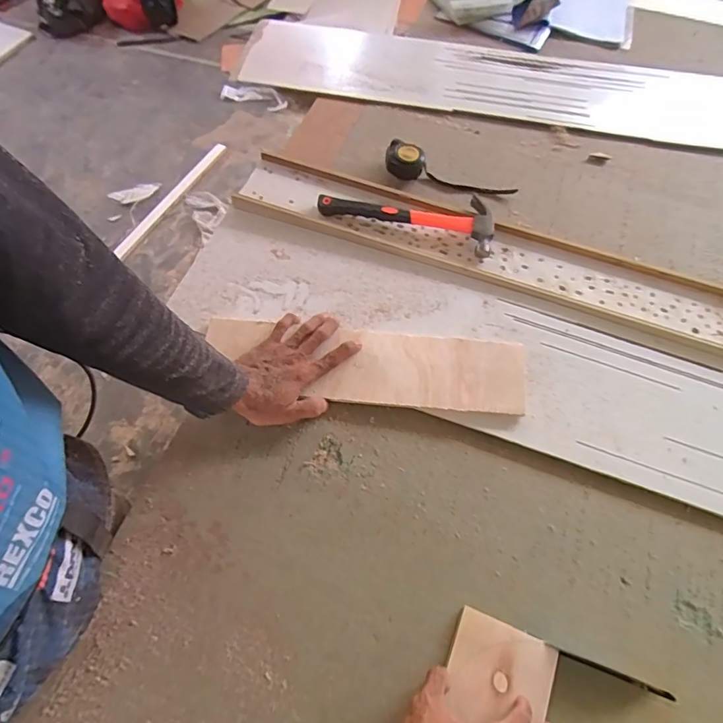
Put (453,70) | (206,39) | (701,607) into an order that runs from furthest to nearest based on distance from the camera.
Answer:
(206,39) > (453,70) > (701,607)

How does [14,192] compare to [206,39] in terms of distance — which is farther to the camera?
[206,39]

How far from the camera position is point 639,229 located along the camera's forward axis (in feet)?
2.504

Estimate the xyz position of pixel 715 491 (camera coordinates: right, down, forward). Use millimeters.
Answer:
(416, 152, 570)

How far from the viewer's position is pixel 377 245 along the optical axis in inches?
28.17

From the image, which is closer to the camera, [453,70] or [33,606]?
[33,606]

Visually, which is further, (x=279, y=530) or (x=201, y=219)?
(x=201, y=219)

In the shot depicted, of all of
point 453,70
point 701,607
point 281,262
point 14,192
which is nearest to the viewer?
point 14,192

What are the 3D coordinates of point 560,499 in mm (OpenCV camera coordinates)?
(234, 163, 571)

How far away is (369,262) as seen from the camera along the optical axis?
0.707 meters

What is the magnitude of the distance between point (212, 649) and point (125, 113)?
7.023ft

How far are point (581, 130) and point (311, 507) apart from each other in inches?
31.14

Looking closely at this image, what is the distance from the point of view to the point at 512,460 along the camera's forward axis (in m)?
0.591

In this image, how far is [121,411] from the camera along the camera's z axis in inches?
54.88

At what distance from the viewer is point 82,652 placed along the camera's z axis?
477 millimetres

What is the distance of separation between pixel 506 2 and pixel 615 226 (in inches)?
22.23

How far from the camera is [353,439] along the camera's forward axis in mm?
598

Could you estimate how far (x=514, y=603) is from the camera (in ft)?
1.685

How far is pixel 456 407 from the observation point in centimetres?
60.3

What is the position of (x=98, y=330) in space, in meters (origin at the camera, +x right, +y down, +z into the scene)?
(-0.210, -0.025, 0.388)

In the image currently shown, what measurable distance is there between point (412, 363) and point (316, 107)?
0.547 meters

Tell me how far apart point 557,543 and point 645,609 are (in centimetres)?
10.4

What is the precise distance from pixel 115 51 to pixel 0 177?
94.01 inches
